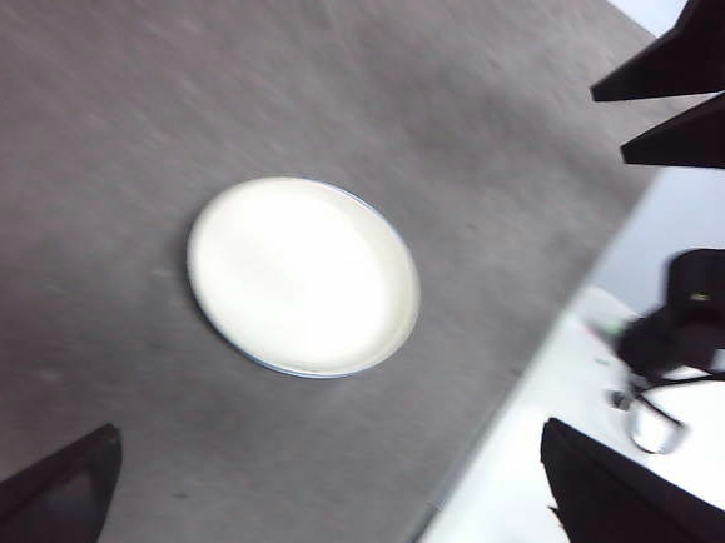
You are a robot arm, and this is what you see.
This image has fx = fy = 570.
In the real world, how wide is the white plate near <302, 277>? 208mm
What's the range from the camera to the blue plate near <302, 369>? 480mm
